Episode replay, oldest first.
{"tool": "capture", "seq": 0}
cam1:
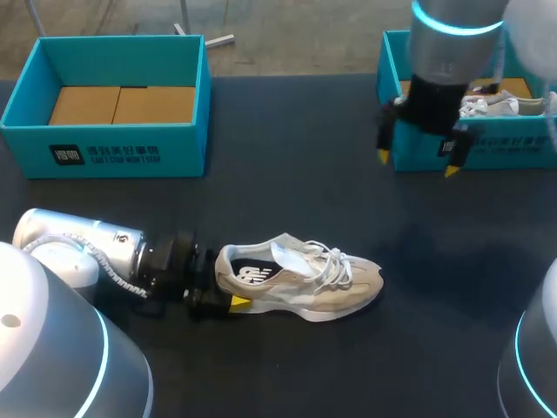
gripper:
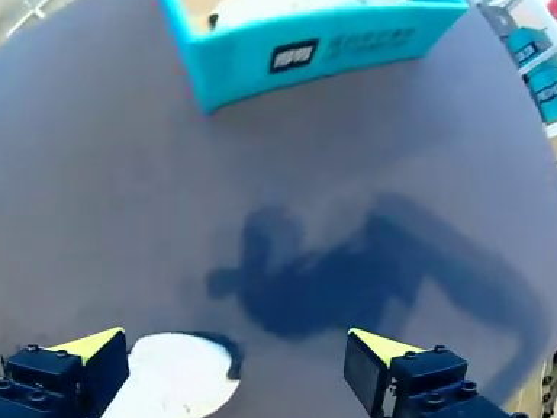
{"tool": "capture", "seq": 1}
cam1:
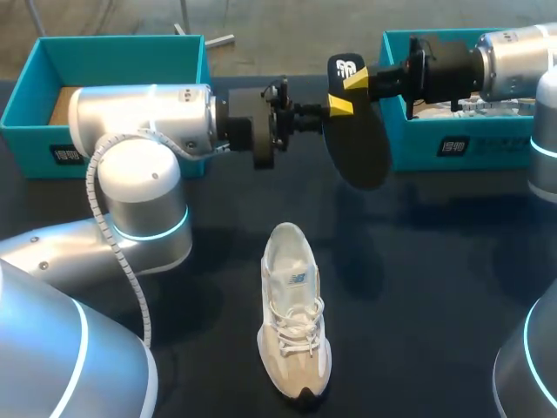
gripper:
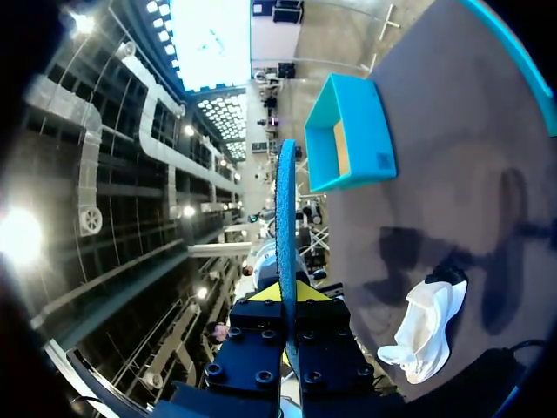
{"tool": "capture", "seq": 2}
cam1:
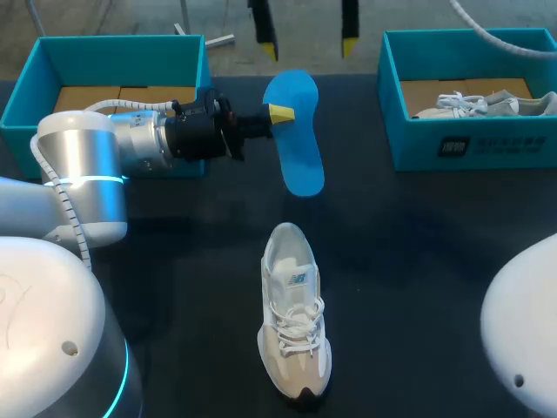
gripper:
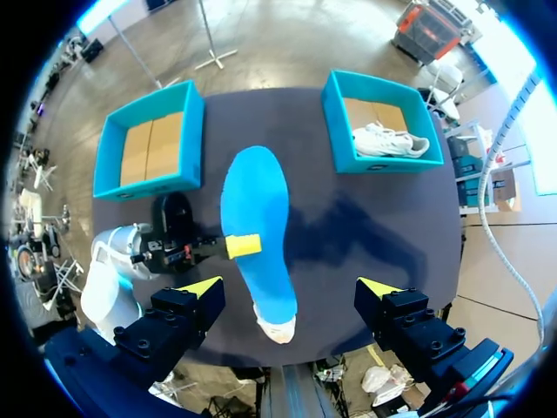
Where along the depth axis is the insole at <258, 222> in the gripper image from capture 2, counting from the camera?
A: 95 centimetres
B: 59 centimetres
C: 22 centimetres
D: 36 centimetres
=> C
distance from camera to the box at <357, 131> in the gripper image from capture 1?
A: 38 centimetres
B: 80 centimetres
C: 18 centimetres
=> A
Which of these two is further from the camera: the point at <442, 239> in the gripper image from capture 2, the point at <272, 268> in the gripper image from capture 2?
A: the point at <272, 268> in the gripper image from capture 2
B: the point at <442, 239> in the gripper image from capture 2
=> B
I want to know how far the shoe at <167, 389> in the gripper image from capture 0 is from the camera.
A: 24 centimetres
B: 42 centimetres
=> A
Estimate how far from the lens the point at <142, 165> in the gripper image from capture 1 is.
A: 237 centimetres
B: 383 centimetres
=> B
